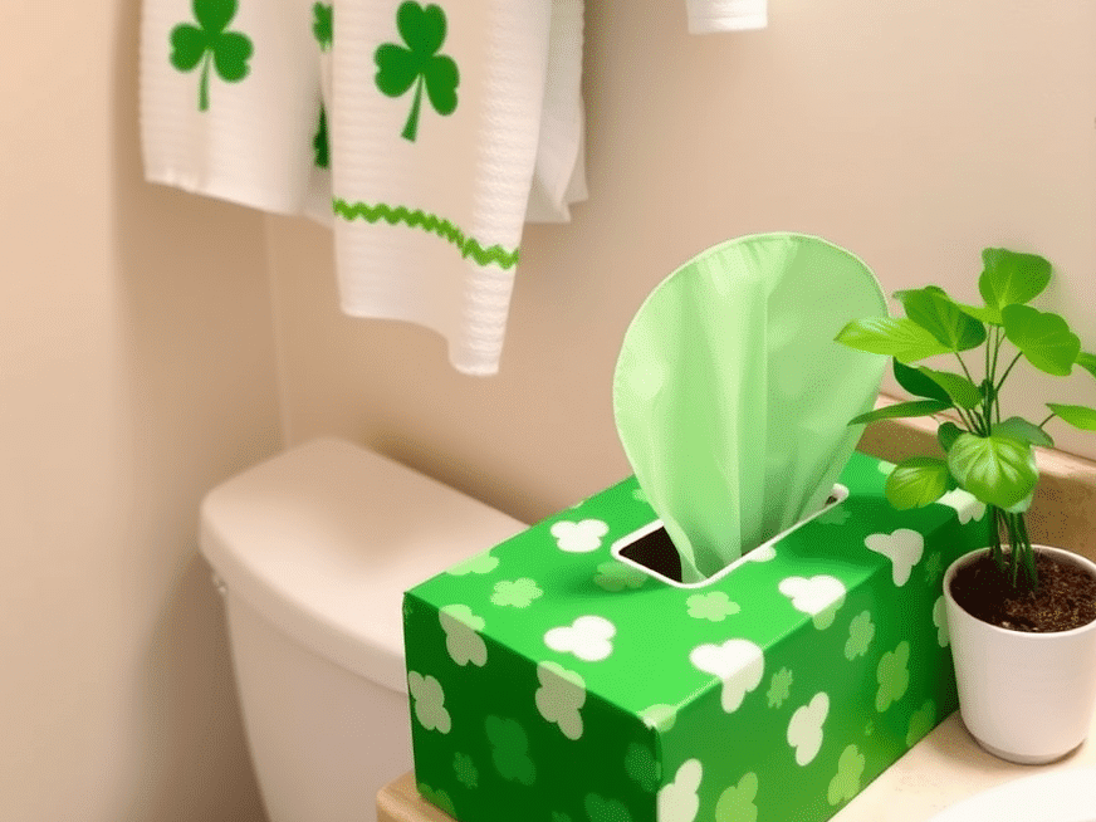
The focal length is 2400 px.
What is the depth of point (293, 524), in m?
1.481
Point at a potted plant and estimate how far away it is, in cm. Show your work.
Position in the image: (998, 471)
Edges: (983, 254), (1043, 759)
Apparent size = √((1043 − 983)² + (759 − 254)²) = 509 px
Real size ≈ 22.7 cm
Distance from the camera = focal length × real size ÷ apparent size = 2400 × 22.7 ÷ 509 = 107.0 cm
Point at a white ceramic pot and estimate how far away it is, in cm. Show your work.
Position in the image: (1026, 675)
Edges: (1033, 763), (1036, 546)
Apparent size = √((1036 − 1033)² + (763 − 546)²) = 217 px
Real size ≈ 9.5 cm
Distance from the camera = focal length × real size ÷ apparent size = 2400 × 9.5 ÷ 217 = 105.1 cm
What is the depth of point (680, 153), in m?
1.308
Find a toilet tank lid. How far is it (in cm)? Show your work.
Position in the image: (342, 548)
Edges: (200, 537), (522, 529)
Apparent size = √((522 − 200)² + (537 − 529)²) = 322 px
Real size ≈ 19.5 cm
Distance from the camera = focal length × real size ÷ apparent size = 2400 × 19.5 ÷ 322 = 145.3 cm
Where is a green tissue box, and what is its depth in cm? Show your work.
Position in the image: (679, 694)
Edges: (415, 773), (942, 616)
Apparent size = √((942 − 415)² + (773 − 616)²) = 550 px
Real size ≈ 23.3 cm
Distance from the camera = focal length × real size ÷ apparent size = 2400 × 23.3 ÷ 550 = 101.7 cm
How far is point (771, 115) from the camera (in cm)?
125.5
